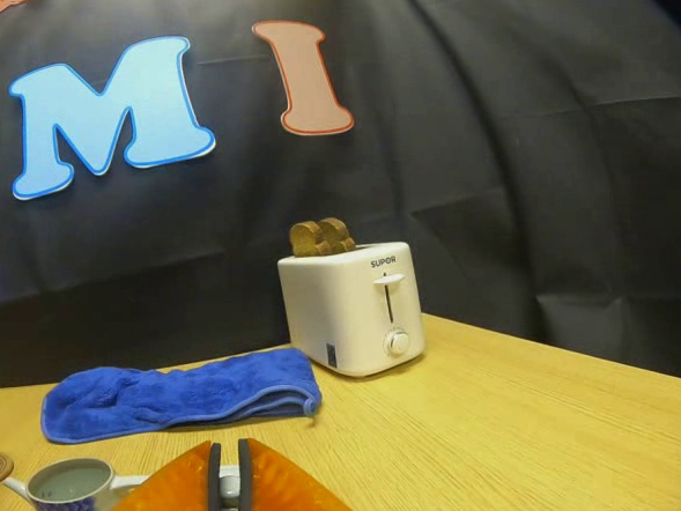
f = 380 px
Verify: the folded blue towel at (177, 394) has smaller depth from the camera than the black cloth wall at (525, 148).
Yes
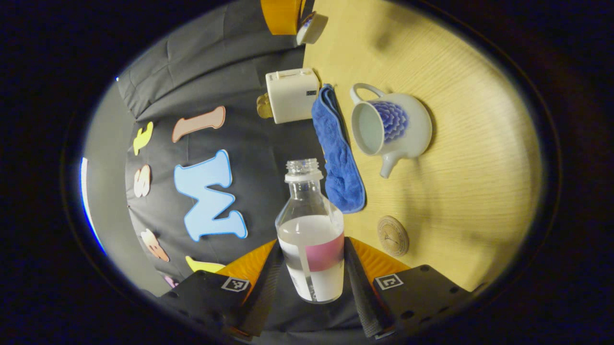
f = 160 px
Verify: pixel (299, 267) has smaller depth from the camera than pixel (255, 141).
Yes
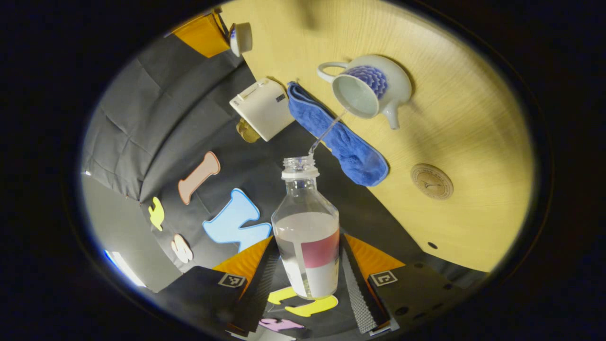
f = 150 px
Verify: pixel (404, 213) has smaller depth from the camera than pixel (271, 148).
Yes
